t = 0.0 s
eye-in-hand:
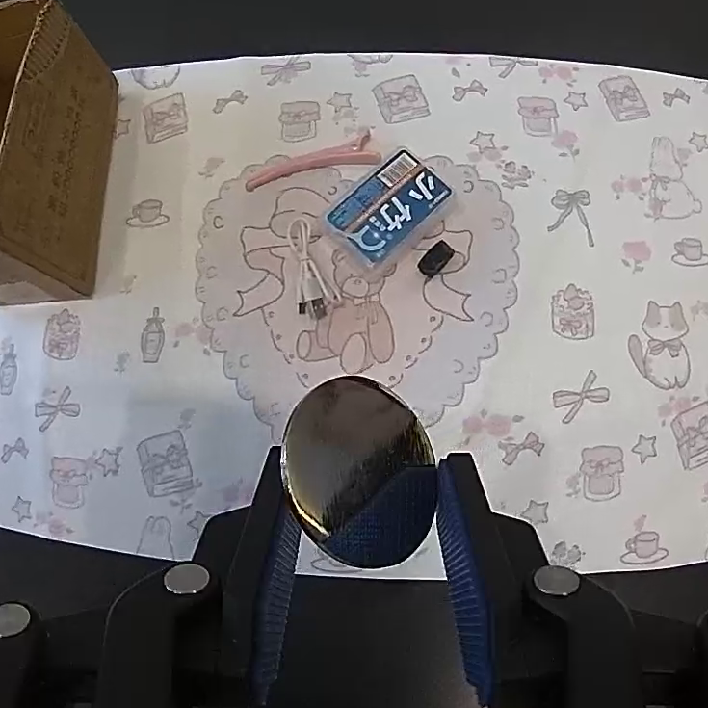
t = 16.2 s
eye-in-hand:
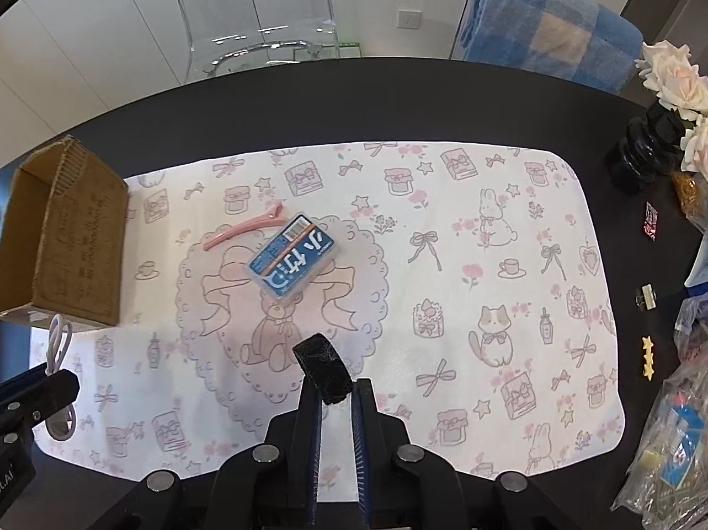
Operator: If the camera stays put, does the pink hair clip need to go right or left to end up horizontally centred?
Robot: right
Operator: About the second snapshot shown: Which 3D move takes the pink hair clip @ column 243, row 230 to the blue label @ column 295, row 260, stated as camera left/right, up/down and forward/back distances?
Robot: 6.1 cm to the right, then 3.8 cm down, then 3.8 cm back
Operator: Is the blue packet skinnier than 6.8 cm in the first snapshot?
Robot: yes
